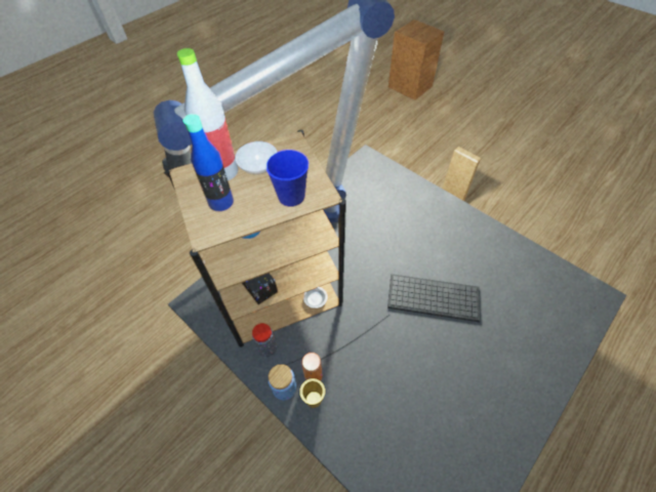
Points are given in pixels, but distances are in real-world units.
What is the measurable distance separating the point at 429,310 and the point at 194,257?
2.633 ft

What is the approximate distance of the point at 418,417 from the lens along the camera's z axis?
1.157 m

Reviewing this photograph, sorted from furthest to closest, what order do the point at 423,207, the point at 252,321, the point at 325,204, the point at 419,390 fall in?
1. the point at 423,207
2. the point at 252,321
3. the point at 419,390
4. the point at 325,204

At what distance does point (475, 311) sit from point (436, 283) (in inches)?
6.03

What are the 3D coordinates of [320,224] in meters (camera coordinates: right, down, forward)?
(-0.021, -0.058, 1.113)

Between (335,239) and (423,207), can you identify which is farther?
(423,207)

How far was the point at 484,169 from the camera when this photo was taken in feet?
8.429

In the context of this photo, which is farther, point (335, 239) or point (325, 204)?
point (335, 239)

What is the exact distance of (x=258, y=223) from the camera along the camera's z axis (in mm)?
896

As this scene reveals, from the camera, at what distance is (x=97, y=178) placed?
257.5cm

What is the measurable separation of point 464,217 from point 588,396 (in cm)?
100.3

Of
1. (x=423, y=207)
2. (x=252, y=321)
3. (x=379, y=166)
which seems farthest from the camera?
(x=379, y=166)

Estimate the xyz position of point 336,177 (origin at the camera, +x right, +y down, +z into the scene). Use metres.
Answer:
(0.030, -0.237, 1.403)

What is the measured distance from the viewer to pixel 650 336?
1921 millimetres

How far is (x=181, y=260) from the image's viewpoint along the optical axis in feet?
7.245

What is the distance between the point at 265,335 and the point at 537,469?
1.280 m

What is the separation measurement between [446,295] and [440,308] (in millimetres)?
53

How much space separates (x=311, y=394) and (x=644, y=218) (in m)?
2.266

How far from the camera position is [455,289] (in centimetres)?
137.6

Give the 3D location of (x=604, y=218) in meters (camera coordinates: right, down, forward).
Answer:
(1.595, -0.157, 2.329)

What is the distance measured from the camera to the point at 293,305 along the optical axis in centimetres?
135.9

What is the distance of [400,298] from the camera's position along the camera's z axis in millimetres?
1356

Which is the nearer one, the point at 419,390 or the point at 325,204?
the point at 325,204
